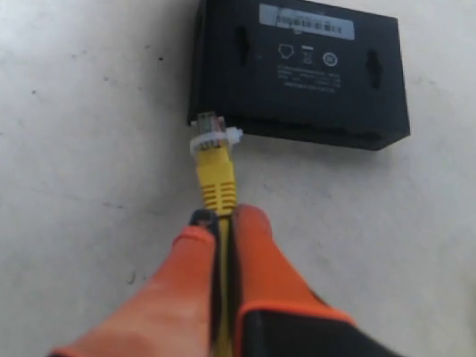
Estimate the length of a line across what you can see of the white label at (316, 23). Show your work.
Real size ≈ 4.0 cm
Edges: (259, 13), (354, 31)
Apparent size = √((354 - 259)² + (31 - 13)²) = 97 px
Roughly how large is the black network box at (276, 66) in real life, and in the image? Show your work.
Real size ≈ 8.3 cm
Edges: (194, 50), (405, 92)
Apparent size = √((405 - 194)² + (92 - 50)²) = 215 px
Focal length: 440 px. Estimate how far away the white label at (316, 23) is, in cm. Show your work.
Distance from the camera = focal length · real size / apparent size = 440 · 4.0 / 97 = 18.1 cm
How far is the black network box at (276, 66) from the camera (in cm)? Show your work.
Distance from the camera = focal length · real size / apparent size = 440 · 8.3 / 215 = 17.0 cm
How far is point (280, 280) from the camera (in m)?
0.081
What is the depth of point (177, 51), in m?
0.179
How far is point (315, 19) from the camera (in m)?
0.174
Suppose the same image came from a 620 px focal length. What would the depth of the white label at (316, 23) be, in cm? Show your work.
Distance from the camera = focal length · real size / apparent size = 620 · 4.0 / 97 = 25.6 cm
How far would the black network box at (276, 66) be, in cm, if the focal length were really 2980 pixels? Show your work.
Distance from the camera = focal length · real size / apparent size = 2980 · 8.3 / 215 = 115.0 cm
